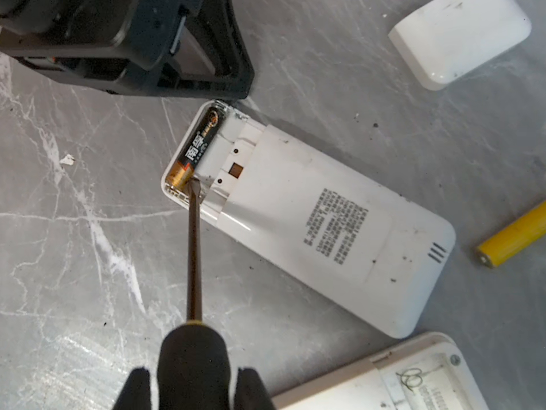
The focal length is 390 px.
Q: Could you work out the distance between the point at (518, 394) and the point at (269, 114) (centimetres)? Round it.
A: about 16 cm
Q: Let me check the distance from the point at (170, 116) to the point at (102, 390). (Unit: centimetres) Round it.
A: about 13 cm
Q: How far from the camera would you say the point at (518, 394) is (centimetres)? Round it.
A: about 20 cm
